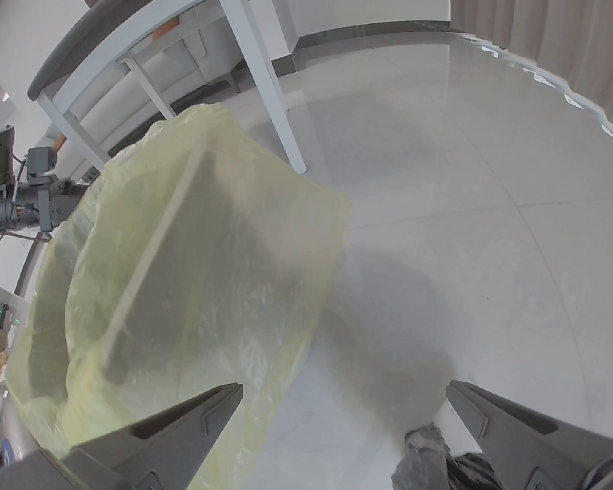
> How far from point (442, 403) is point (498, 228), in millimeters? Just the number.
262
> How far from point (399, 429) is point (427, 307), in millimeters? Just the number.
151
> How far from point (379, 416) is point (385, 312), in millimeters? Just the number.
125
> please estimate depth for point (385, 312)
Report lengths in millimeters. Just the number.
254
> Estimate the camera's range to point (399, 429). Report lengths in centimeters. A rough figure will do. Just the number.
18
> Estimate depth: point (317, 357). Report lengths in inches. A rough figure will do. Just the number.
10
